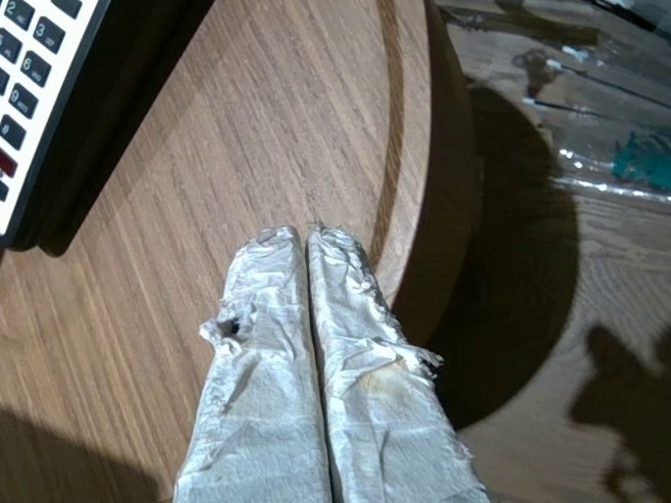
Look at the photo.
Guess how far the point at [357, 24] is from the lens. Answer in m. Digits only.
0.26
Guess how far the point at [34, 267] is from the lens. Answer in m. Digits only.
0.30
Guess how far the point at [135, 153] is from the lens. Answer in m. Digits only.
0.29
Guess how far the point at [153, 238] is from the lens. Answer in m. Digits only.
0.28
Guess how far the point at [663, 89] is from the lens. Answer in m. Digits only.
0.65
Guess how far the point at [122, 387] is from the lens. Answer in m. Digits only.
0.29
